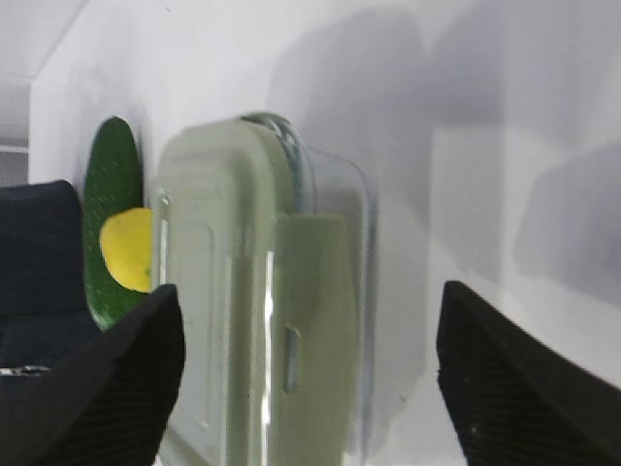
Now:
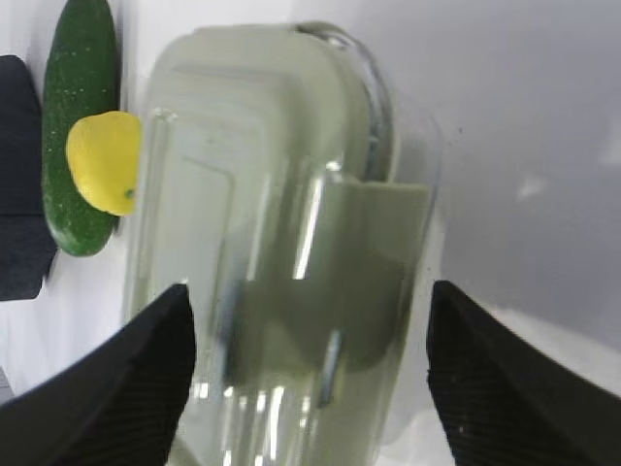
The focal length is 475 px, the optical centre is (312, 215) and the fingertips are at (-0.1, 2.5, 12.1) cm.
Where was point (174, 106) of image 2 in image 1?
[171, 186]
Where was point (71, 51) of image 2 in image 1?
[102, 167]
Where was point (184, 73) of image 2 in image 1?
[177, 161]
